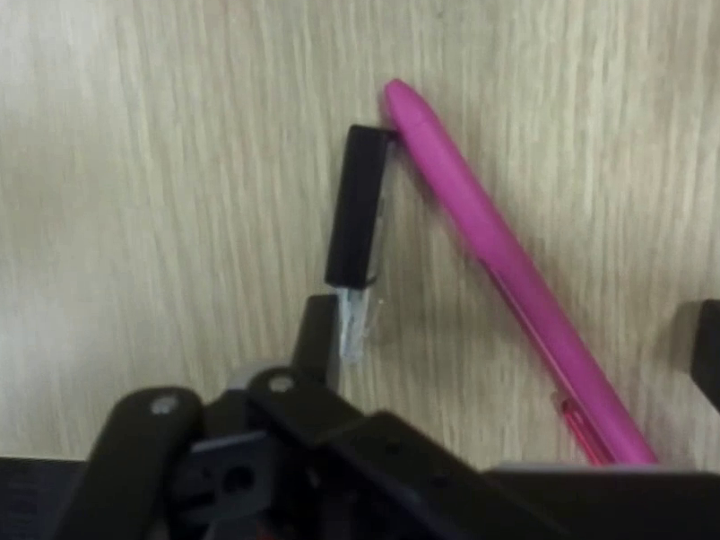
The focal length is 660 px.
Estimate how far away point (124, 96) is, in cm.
17.4
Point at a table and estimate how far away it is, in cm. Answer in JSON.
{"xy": [94, 274], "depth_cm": 18.4}
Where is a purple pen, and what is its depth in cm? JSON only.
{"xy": [504, 260], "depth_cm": 15.2}
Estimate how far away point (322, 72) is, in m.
0.163
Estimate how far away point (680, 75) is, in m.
0.149
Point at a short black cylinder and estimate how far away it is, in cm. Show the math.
Pixel: (357, 206)
Opposite edges: (346, 288), (372, 125)
Apparent size = sqrt((372 - 346)^2 + (288 - 125)^2) = 165 px
Actual size ≈ 3.8 cm
Depth = focal length * actual size / apparent size = 660 * 3.8 / 165 = 15.2 cm
